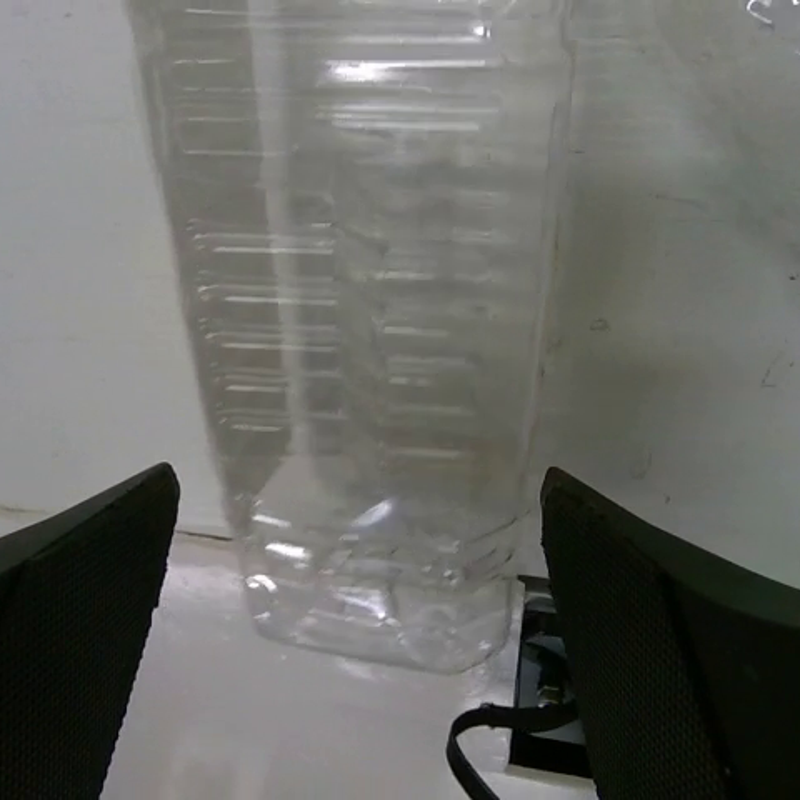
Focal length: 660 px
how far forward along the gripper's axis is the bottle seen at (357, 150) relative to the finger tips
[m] 0.090 m.
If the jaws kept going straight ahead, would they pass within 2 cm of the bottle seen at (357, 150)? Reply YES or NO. NO.
